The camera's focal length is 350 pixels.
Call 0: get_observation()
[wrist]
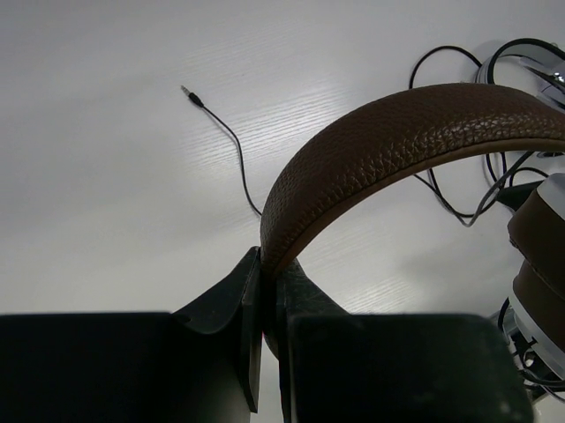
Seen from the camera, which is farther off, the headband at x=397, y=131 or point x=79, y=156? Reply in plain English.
Comparing how far the headband at x=397, y=131 and point x=79, y=156 are from the camera, the farther is point x=79, y=156.
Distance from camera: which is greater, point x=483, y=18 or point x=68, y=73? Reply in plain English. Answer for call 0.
Between point x=68, y=73 and point x=483, y=18, the one that lies farther from the camera is point x=483, y=18.
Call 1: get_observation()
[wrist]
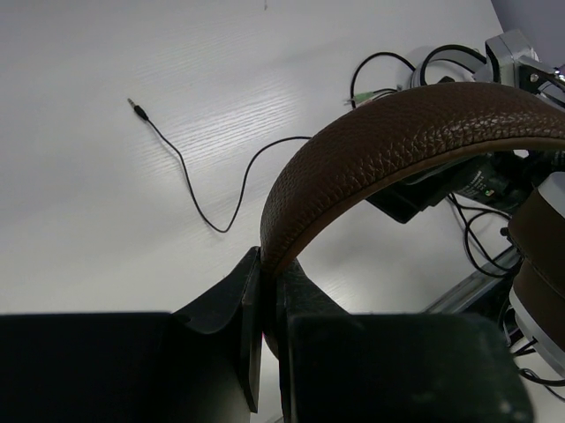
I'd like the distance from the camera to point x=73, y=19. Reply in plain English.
The depth of point x=73, y=19 is 0.401 m.
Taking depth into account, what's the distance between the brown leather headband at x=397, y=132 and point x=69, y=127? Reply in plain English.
The direct distance between the brown leather headband at x=397, y=132 and point x=69, y=127 works out to 0.415 m.
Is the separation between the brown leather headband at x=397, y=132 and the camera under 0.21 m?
Yes.
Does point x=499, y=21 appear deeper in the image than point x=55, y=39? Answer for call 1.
Yes.
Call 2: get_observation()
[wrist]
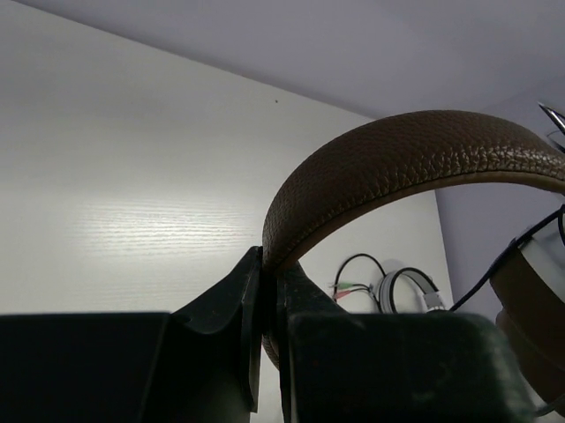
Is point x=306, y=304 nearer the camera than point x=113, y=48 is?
Yes.
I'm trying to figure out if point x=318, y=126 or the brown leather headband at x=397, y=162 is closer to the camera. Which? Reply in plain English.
Of point x=318, y=126 and the brown leather headband at x=397, y=162, the shallower in depth is the brown leather headband at x=397, y=162.
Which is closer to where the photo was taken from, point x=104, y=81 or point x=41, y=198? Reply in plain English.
Of point x=104, y=81 and point x=41, y=198, the camera is closer to point x=41, y=198.
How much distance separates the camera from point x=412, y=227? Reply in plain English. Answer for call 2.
The scene depth at point x=412, y=227 is 0.781 m.
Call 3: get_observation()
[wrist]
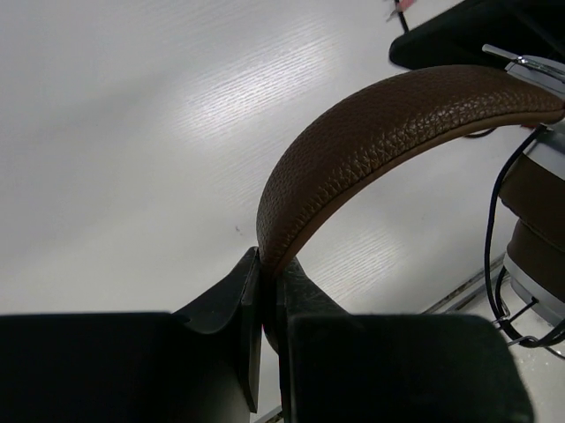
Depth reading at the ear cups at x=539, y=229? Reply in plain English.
The ear cups at x=539, y=229 appear at a camera distance of 0.150 m.
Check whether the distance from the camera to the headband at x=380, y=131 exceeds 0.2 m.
No.
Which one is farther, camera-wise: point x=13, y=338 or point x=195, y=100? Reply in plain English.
Of point x=13, y=338 and point x=195, y=100, the camera is farther from point x=195, y=100.
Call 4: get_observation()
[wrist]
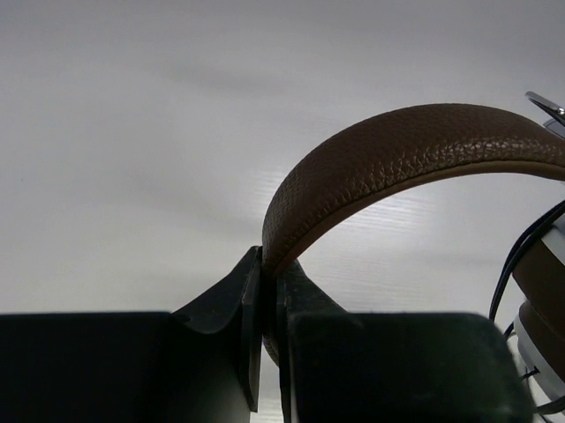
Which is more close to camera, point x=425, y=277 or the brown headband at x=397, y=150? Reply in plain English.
Weighing point x=425, y=277 against the brown headband at x=397, y=150 for camera distance, the nearer is the brown headband at x=397, y=150.
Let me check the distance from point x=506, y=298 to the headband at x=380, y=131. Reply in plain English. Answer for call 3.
The direct distance between point x=506, y=298 and the headband at x=380, y=131 works out to 0.432 m.
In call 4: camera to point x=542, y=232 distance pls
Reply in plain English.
The range from the camera to point x=542, y=232 is 0.153 m.
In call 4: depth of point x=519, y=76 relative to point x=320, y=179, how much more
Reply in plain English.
Along the optical axis, point x=519, y=76 is offset behind point x=320, y=179 by 0.329 m.
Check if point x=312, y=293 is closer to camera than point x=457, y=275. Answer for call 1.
Yes.
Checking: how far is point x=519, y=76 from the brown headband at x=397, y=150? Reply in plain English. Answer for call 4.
The brown headband at x=397, y=150 lies at a distance from point x=519, y=76 of about 0.456 m.
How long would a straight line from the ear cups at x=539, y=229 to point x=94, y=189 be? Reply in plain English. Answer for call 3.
The Euclidean distance from the ear cups at x=539, y=229 to point x=94, y=189 measures 0.345 m.
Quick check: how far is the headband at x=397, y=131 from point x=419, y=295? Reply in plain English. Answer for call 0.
The distance of the headband at x=397, y=131 from point x=419, y=295 is about 0.431 m.
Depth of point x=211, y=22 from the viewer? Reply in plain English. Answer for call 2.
From where the picture was taken, point x=211, y=22 is about 0.460 m away.
